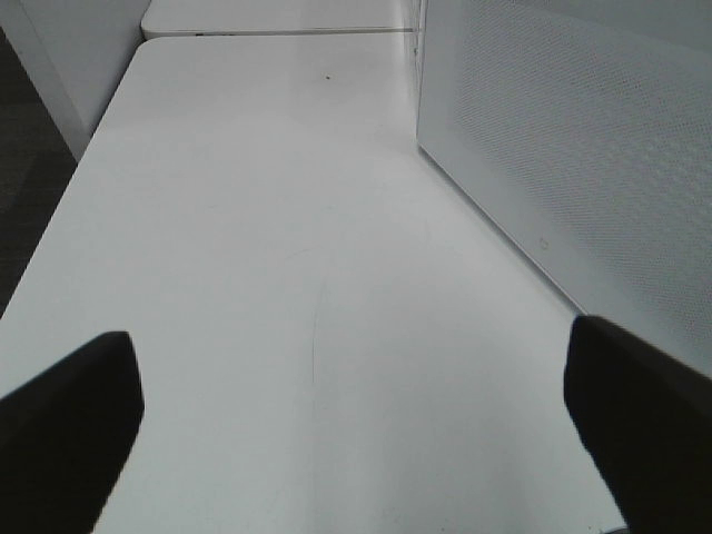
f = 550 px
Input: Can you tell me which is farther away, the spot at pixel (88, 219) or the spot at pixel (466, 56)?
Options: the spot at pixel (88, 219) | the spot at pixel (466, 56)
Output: the spot at pixel (88, 219)
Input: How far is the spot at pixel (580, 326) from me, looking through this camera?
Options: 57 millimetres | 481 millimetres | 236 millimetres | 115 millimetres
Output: 115 millimetres
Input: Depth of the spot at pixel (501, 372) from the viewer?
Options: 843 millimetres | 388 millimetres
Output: 388 millimetres
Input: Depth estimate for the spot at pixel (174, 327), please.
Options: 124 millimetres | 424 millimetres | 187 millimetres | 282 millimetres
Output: 424 millimetres
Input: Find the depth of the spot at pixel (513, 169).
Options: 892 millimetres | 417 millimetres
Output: 417 millimetres
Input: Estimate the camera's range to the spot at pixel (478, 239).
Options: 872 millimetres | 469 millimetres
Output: 469 millimetres
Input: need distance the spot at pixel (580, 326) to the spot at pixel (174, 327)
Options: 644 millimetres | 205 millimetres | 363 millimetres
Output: 363 millimetres
